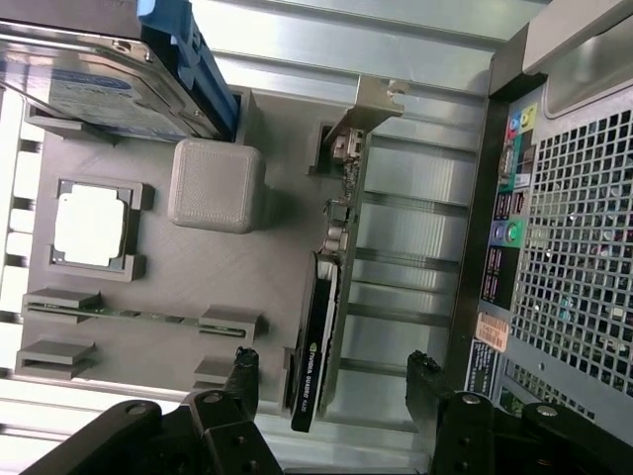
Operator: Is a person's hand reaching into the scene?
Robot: No, there's no human hand in view.
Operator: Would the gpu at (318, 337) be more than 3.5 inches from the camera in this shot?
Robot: yep
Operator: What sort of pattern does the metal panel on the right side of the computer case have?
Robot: A grid of small holes
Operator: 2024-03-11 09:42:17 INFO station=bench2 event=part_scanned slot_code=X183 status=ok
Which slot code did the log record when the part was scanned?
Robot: X183
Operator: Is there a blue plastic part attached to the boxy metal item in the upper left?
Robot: Yes, there is.
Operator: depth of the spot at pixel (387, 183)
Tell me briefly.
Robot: About 10.8 inches from the camera.
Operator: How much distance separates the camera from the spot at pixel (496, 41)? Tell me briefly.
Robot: Looks like 10.7 inches.
